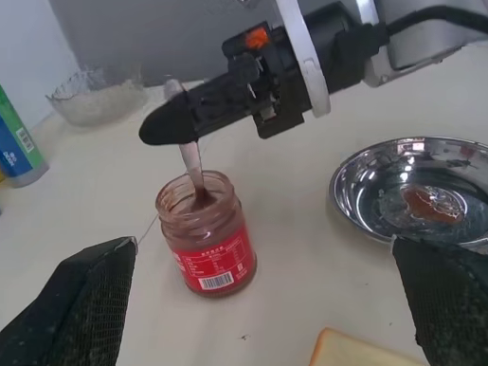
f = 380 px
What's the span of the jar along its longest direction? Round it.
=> roughly 0.08 meters
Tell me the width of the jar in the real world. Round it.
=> roughly 0.05 meters
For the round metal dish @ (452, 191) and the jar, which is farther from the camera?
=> the round metal dish
